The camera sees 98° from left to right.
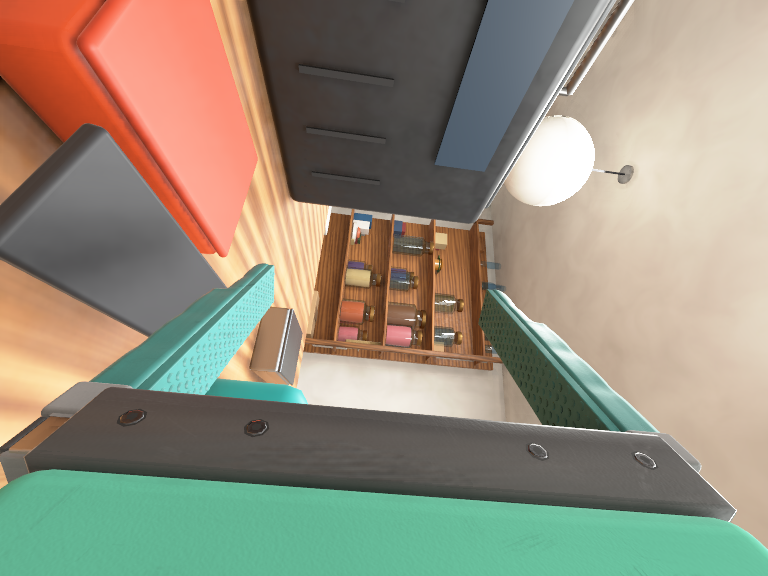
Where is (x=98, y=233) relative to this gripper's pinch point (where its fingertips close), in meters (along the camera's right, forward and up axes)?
(-0.120, -0.064, 0.028)

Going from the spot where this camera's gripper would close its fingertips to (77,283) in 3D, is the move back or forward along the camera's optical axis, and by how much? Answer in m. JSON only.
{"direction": "back", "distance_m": 0.066}

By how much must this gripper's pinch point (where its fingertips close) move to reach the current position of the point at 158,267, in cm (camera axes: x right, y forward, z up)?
(-12.2, -2.2, 1.6)

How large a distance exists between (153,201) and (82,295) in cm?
5.4

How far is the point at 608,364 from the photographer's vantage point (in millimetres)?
2580

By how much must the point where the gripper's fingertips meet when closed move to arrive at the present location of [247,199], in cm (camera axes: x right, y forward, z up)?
(-19.5, 27.9, 13.2)

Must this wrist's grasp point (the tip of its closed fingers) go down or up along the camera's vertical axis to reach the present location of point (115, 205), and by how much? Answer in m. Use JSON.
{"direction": "up", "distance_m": 0.041}

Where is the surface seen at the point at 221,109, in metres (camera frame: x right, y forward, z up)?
(-0.123, 0.254, 0.135)

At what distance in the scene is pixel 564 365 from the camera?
129 mm

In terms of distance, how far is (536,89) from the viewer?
46.4cm

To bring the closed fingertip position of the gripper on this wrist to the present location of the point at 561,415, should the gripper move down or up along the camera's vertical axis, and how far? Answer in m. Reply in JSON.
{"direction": "down", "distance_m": 0.041}

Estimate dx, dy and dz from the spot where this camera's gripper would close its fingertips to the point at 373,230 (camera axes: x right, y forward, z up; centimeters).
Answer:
(-14.9, 463.4, 83.1)

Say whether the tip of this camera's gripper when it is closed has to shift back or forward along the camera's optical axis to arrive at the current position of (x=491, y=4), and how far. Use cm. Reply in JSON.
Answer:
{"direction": "forward", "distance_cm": 16.3}

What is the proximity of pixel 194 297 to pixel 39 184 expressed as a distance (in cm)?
11.9

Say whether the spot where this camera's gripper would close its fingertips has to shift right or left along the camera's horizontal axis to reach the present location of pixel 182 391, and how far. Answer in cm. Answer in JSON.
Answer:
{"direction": "left", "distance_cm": 6.2}

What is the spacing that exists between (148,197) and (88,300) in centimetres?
5.4

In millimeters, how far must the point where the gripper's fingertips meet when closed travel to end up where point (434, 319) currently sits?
4243

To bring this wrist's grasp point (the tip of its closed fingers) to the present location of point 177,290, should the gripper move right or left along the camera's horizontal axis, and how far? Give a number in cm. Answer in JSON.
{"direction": "left", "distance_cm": 12.6}

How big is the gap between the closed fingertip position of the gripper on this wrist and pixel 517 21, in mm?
387

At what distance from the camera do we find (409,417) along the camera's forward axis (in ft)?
0.250
